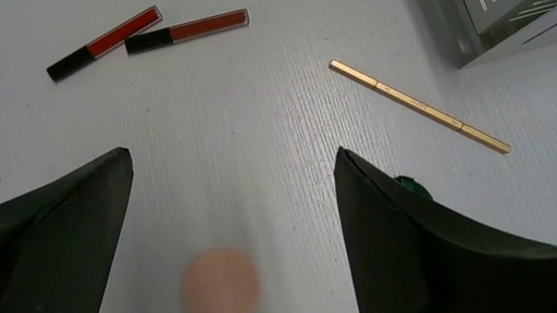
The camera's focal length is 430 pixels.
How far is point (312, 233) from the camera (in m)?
0.323
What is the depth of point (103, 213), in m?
0.122
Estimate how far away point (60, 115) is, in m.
0.349
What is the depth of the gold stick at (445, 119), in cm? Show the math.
Actual span ≈ 15.4 cm
Edges: (330, 62), (509, 151)
Span in pixels = √((509 - 330)² + (151 - 62)²) = 200 px
Depth = focal length · actual span / span in pixels = 430 · 15.4 / 200 = 33.1 cm
